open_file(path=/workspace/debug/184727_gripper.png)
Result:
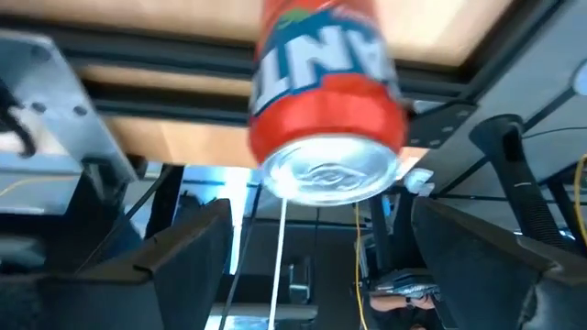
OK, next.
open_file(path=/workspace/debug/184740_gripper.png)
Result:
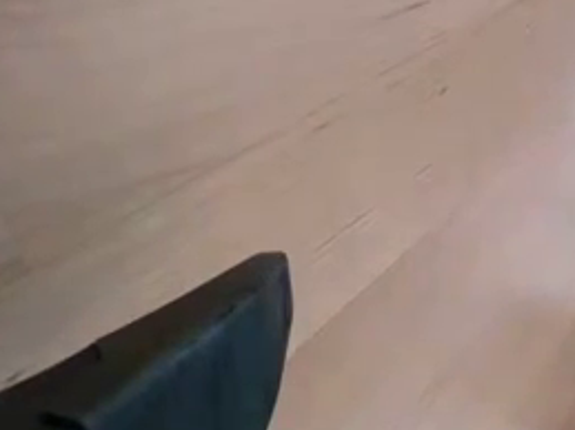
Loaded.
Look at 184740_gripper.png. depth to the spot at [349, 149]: 157 millimetres
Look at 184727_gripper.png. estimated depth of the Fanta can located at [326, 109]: 103 millimetres
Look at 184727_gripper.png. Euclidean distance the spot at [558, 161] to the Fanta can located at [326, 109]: 2481 millimetres
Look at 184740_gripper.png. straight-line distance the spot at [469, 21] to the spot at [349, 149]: 54 millimetres
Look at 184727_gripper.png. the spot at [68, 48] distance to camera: 194 millimetres
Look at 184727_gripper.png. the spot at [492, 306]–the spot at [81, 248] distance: 529 millimetres
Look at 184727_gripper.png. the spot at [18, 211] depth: 476 millimetres
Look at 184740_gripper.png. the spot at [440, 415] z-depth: 213 millimetres
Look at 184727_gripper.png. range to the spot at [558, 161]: 1891 millimetres
